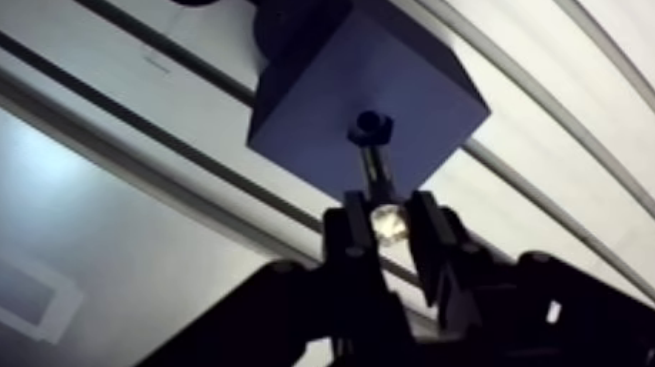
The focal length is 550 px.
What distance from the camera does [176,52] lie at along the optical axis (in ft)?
0.920

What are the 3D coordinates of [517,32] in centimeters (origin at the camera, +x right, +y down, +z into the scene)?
(10.3, -8.0, 27.4)

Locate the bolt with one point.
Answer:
(381, 189)

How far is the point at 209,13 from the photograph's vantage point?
264 millimetres

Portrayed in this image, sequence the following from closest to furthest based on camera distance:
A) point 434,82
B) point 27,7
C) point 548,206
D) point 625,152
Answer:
point 434,82 < point 27,7 < point 625,152 < point 548,206

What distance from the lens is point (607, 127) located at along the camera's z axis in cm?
30.9

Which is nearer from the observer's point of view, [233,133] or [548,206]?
[233,133]

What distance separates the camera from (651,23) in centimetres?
26.9

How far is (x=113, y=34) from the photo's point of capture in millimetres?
266

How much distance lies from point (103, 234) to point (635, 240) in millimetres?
378

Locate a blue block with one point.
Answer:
(367, 86)

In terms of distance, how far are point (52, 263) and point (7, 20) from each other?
171 mm

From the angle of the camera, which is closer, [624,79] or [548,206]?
[624,79]

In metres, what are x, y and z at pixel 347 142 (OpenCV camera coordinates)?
(0.008, -0.017, 0.228)

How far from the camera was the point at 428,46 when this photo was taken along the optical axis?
0.237 m

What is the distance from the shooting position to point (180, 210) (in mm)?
320

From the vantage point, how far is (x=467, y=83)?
0.235 meters

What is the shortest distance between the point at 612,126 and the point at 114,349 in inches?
15.51

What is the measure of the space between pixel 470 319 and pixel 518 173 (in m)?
0.236
